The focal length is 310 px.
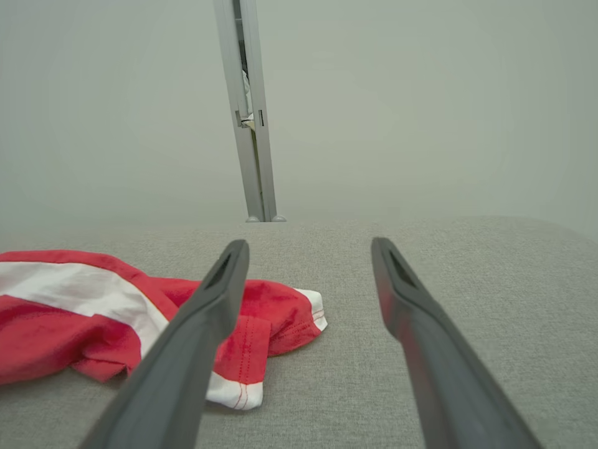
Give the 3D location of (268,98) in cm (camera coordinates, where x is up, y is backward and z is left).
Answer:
(27.5, -67.4, 6.6)

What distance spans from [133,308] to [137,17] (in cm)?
65.7

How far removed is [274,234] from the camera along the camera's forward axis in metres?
0.439

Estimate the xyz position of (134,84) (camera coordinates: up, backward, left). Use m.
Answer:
(0.314, -0.681, 0.369)

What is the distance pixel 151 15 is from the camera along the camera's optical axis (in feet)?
2.022

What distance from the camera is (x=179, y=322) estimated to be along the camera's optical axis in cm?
7.5

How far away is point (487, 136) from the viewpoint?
670 millimetres

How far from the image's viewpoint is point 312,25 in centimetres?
60.5

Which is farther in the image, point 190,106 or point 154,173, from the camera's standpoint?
point 154,173

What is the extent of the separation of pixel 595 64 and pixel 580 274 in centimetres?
54.0

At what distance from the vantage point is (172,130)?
721 millimetres

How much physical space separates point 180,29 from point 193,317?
0.727 m

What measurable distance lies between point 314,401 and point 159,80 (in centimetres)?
71.1

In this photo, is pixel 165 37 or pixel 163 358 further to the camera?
pixel 165 37

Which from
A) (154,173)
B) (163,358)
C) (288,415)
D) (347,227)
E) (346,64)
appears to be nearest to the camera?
(163,358)

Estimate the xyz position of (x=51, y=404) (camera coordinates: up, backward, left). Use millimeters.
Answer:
(-134, -221, 184)

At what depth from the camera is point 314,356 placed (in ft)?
0.811

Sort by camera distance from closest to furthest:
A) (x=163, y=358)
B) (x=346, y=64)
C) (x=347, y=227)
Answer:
(x=163, y=358) → (x=347, y=227) → (x=346, y=64)

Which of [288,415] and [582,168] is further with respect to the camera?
[582,168]

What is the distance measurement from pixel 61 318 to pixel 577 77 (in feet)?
2.999

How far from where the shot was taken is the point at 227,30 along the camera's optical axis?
24.38 inches

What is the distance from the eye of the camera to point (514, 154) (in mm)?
682

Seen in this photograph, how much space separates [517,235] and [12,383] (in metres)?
0.566
